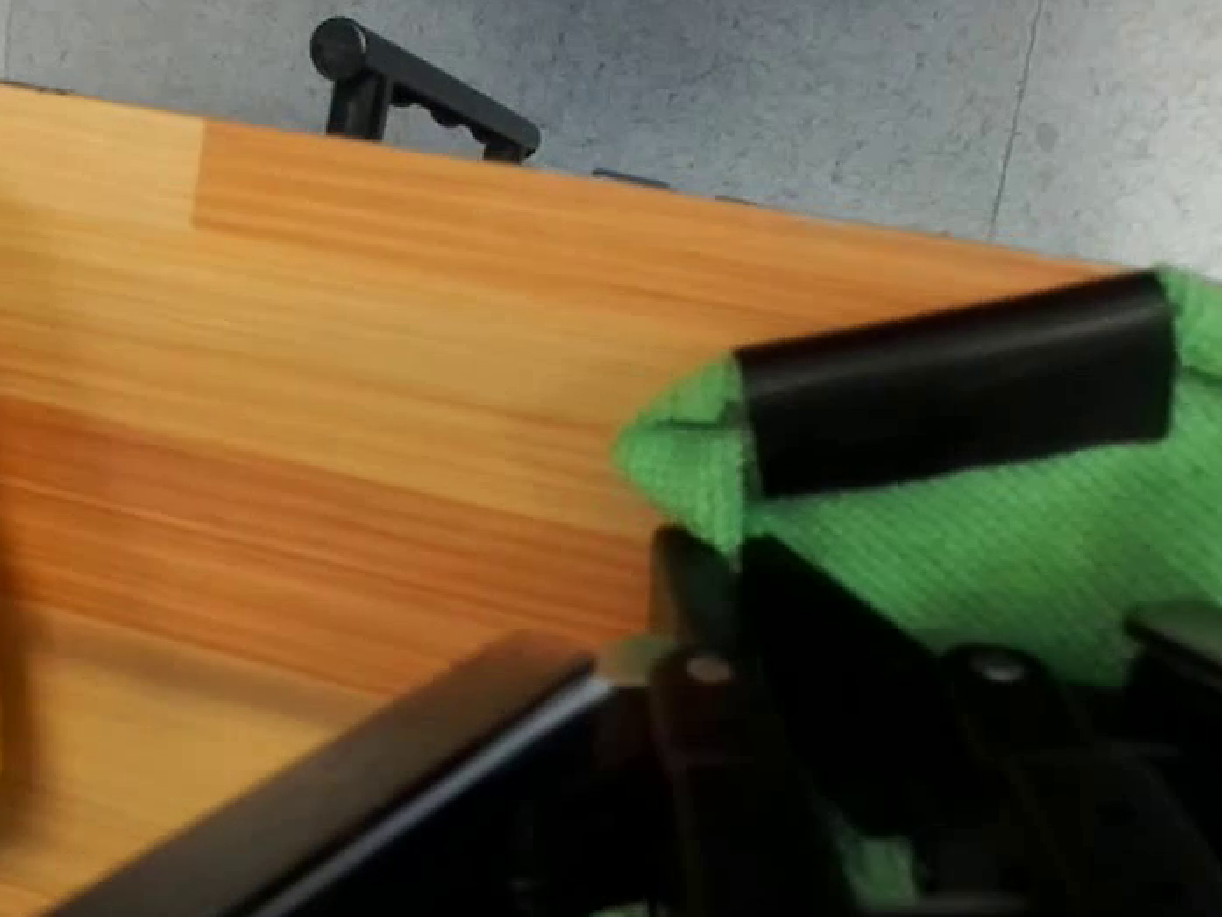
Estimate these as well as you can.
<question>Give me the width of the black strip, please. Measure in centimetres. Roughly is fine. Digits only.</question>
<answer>2</answer>
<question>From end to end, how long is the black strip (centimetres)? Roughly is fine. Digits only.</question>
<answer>5</answer>
